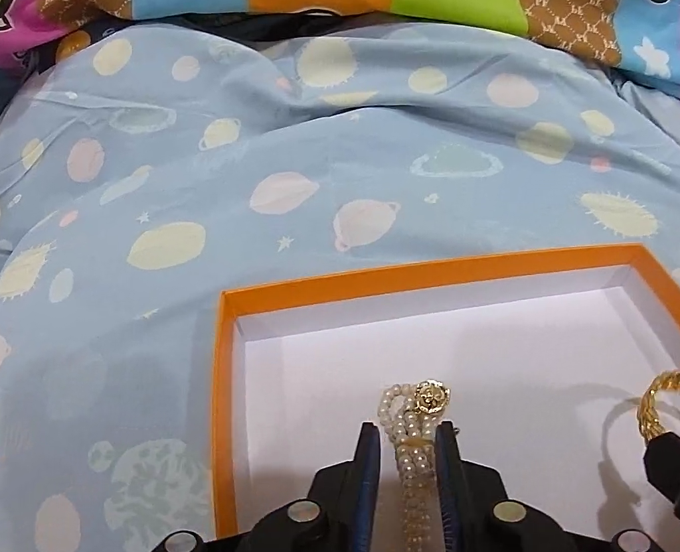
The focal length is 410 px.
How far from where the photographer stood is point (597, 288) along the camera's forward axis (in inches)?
7.27

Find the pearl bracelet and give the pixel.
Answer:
(415, 466)

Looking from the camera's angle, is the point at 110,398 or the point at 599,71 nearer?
the point at 110,398

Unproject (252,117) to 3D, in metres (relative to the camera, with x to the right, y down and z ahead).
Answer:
(-0.080, -0.141, 0.341)

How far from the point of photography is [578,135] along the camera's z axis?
0.284 meters

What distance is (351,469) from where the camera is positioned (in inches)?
3.56

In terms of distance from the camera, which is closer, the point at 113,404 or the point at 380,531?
the point at 380,531

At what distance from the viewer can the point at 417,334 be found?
0.175 meters

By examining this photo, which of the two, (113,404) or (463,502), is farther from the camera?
(113,404)

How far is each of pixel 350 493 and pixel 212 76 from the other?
15.35 inches

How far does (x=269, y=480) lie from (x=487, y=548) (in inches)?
3.58

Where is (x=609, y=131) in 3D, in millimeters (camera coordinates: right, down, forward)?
(236, -141, 298)

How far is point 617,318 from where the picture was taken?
171 millimetres

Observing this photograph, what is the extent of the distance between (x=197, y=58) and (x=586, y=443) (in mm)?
437

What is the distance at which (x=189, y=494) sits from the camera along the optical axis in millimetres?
129

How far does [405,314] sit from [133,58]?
1.257ft

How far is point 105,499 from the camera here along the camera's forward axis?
0.127m

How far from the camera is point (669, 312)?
15.4cm

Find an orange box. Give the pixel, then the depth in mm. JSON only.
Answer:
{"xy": [425, 281], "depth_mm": 172}
